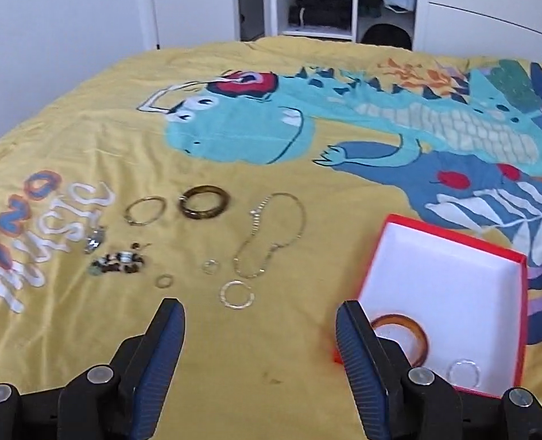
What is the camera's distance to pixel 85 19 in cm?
168.7

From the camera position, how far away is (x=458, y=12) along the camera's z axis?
1209 millimetres

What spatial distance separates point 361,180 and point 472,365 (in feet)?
1.098

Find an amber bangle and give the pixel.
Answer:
(402,331)

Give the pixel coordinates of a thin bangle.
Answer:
(144, 210)

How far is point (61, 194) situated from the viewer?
0.560m

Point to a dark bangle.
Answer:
[204,202]

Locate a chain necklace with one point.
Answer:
[270, 236]

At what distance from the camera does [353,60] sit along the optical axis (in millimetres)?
1035

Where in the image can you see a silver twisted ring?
(465, 372)

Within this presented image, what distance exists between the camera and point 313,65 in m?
0.981

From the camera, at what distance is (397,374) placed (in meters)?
0.078

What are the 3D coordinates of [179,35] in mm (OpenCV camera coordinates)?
(-611, -1250, 2108)

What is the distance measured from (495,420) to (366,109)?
775mm

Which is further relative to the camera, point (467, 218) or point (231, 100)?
point (231, 100)

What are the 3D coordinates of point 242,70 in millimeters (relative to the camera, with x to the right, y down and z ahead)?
(-85, -448, 992)

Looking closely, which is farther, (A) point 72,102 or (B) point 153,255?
(A) point 72,102

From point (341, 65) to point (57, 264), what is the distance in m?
0.924

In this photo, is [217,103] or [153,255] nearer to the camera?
[153,255]

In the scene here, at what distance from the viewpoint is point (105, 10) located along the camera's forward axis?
5.958ft

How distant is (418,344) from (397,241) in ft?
0.499

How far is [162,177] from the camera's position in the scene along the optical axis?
0.595m

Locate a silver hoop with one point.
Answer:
(236,295)
